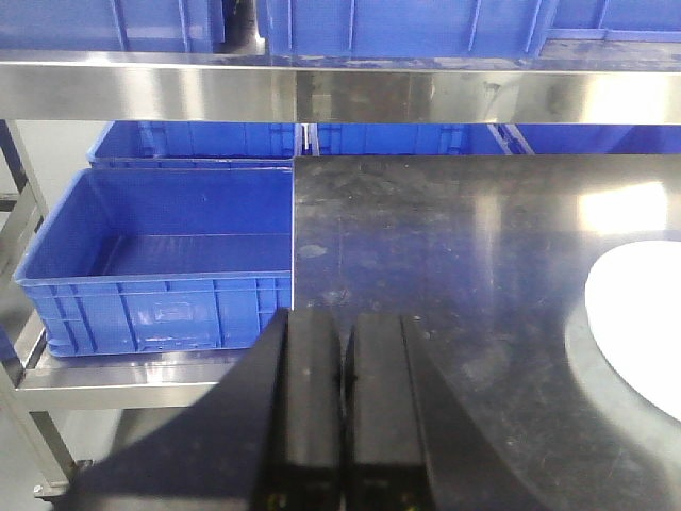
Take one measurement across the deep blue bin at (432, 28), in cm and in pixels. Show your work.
Actual span ≈ 31.0 cm
Endpoints: (259, 28), (549, 28)
Apparent span = 549 - 259 = 290 px
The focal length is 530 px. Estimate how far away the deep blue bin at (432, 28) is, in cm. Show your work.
Depth = focal length · actual span / apparent span = 530 · 31.0 / 290 = 56.7 cm
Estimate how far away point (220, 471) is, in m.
0.062
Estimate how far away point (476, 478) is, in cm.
6.6
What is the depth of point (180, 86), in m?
0.529
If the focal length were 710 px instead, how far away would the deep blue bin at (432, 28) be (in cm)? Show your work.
Depth = focal length · actual span / apparent span = 710 · 31.0 / 290 = 75.9 cm
